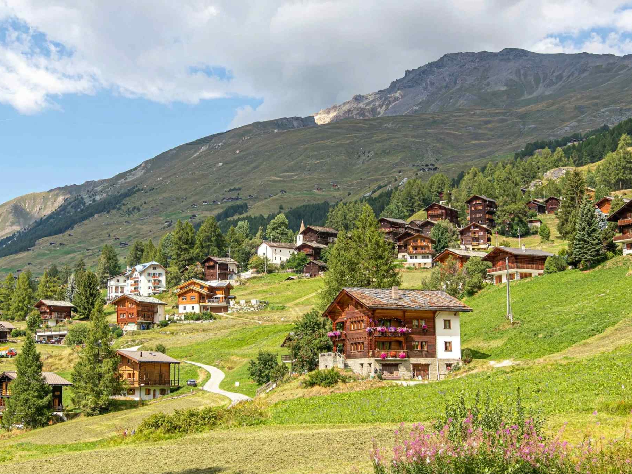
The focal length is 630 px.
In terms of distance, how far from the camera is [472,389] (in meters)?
40.8

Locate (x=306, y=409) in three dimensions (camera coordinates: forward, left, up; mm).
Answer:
(44027, 646, -12097)

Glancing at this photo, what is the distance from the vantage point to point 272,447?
103 ft

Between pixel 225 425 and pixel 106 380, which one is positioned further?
pixel 106 380

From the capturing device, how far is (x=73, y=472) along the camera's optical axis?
3005 cm

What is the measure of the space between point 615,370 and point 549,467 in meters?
22.0

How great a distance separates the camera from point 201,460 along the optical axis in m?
29.7

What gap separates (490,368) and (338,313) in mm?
19683

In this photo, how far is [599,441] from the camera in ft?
70.5

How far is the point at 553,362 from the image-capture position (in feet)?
151

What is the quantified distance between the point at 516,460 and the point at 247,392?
2133 inches

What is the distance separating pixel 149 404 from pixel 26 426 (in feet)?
42.7

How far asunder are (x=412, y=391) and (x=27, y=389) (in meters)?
42.8

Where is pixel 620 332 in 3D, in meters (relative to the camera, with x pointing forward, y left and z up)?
(52.89, -25.89, -8.10)

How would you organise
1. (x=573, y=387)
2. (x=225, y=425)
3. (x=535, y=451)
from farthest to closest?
(x=225, y=425), (x=573, y=387), (x=535, y=451)

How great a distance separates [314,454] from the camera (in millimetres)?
28101

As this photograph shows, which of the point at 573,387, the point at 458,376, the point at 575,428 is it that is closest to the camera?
the point at 575,428

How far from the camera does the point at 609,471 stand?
18141mm

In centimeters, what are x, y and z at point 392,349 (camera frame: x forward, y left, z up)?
(6084, -741, -1095)

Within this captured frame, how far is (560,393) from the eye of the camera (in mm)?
34030

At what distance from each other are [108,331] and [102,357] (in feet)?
11.8

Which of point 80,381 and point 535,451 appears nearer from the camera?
point 535,451

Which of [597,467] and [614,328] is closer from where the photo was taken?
[597,467]
